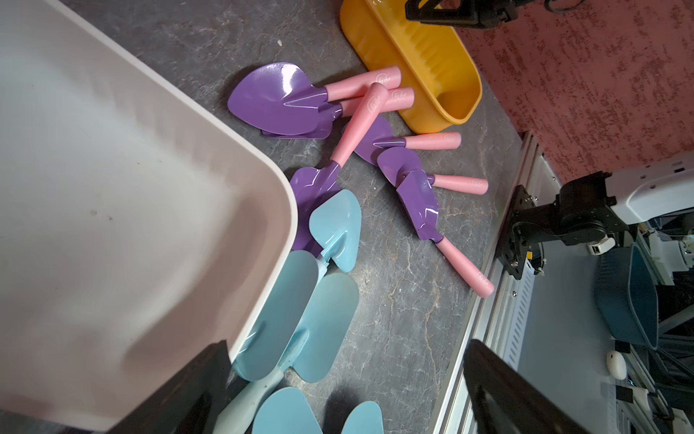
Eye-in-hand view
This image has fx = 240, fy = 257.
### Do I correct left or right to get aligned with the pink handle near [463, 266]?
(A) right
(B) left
A

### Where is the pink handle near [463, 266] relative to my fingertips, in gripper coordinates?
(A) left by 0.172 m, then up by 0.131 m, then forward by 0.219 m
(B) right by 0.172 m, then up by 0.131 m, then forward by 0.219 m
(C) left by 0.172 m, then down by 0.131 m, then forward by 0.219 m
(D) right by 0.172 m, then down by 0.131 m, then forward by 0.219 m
D

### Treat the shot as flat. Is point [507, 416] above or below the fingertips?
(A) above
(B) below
B

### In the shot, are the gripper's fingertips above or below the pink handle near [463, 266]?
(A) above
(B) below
B

